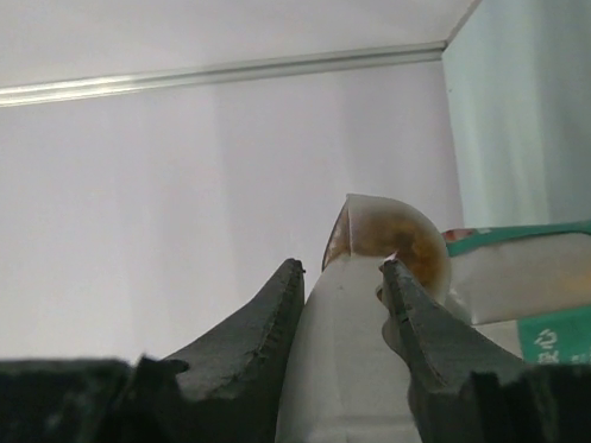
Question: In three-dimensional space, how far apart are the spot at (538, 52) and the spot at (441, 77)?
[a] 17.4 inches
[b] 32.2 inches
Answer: [a] 17.4 inches

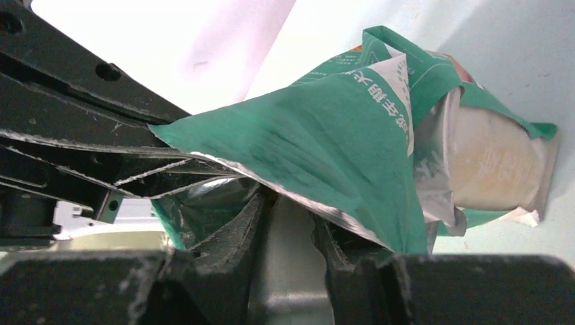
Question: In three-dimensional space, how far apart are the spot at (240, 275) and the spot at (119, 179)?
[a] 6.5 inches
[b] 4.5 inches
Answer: [b] 4.5 inches

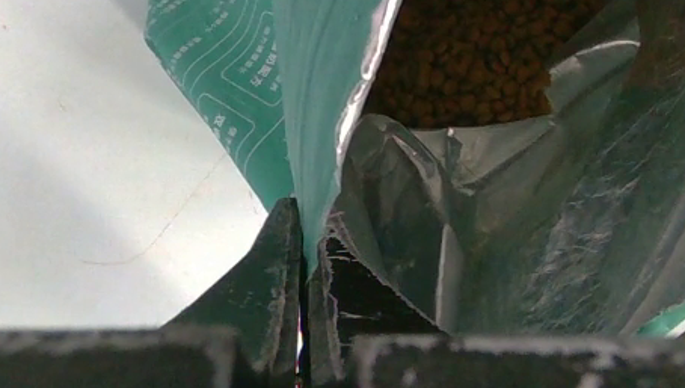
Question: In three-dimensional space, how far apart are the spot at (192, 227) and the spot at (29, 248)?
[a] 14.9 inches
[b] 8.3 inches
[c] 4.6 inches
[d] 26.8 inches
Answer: [c] 4.6 inches

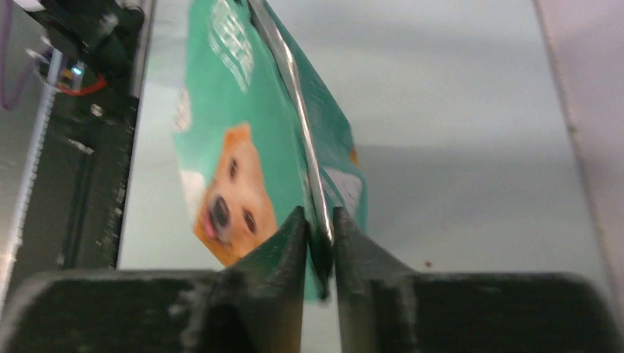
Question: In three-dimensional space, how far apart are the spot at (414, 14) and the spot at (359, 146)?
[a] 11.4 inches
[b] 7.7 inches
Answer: [a] 11.4 inches

